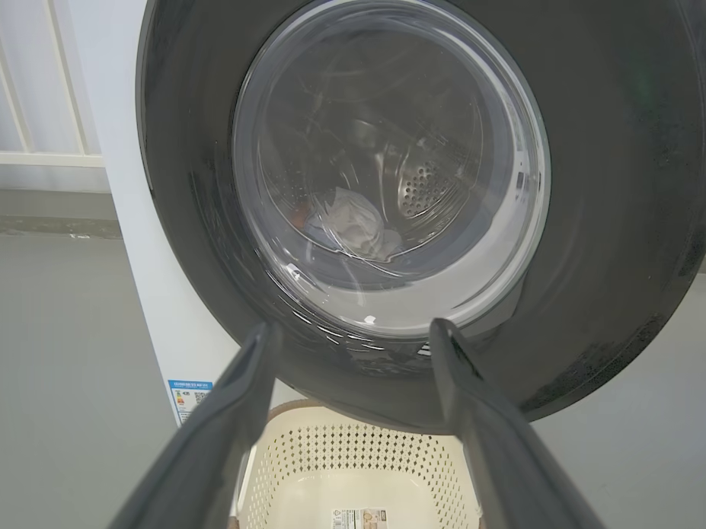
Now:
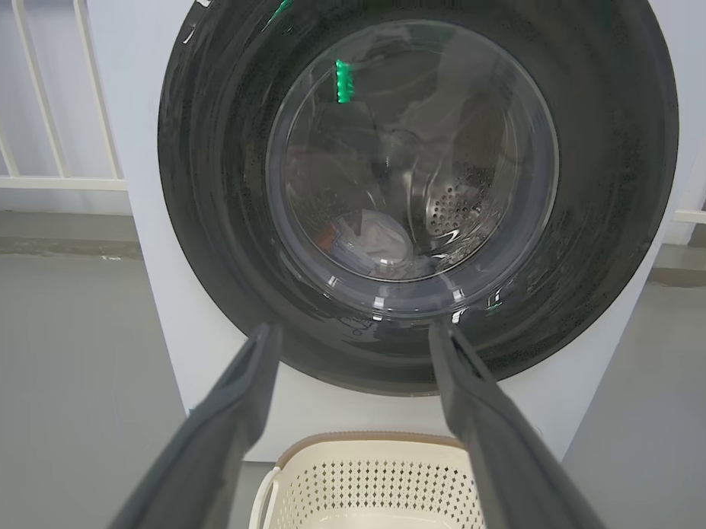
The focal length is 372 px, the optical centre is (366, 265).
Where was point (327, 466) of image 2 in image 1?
[303, 430]
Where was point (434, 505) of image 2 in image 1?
[403, 465]
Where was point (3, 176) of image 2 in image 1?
out of view
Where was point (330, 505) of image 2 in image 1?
[306, 468]
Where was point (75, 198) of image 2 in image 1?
[39, 174]
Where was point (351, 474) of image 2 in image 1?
[325, 438]
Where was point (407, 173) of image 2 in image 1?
[379, 154]
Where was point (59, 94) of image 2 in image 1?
[21, 64]
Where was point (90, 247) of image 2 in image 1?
[57, 225]
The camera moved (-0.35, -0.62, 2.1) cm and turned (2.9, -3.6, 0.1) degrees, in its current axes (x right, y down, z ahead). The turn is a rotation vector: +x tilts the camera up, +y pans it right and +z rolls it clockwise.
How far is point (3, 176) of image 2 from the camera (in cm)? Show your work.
Match in image 1: out of view, so can't triangulate
Estimated depth: about 104.9 cm
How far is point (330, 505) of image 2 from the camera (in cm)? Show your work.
Match in image 1: (306, 468)
Lens distortion: small
Without the rotation = (306, 468) rotated by (-2.9, 3.6, -0.1) degrees = (329, 491)
Shift in y = 491 - 505 = -14 px
Pixels from centre = 491 - 265 = 226 px
Depth = (focal length * move down - pixels from centre * move ahead) / shift = (372 * (-0.62) - 226 * 2.1) / (-14) = (-230.64 - 474.6) / (-14) = -705.24 / (-14) = 50.4 cm
